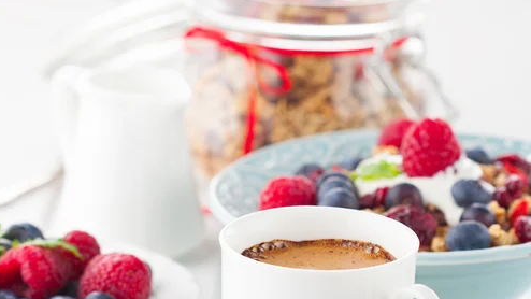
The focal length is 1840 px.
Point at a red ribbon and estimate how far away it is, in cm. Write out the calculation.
Location: (259, 63)
Edge pixels: (186, 40), (401, 44)
Apparent size = √((401 − 186)² + (44 − 40)²) = 215 px
Real size ≈ 10.3 cm
Depth = focal length × real size ÷ apparent size = 1840 × 10.3 ÷ 215 = 88.1 cm
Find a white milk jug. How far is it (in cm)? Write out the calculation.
Location: (127, 157)
Edge pixels: (99, 71), (155, 250)
Apparent size = √((155 − 99)² + (250 − 71)²) = 188 px
Real size ≈ 8.5 cm
Depth = focal length × real size ÷ apparent size = 1840 × 8.5 ÷ 188 = 83.2 cm
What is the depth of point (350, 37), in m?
0.880
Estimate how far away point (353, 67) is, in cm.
89.1
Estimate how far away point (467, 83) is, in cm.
110.6
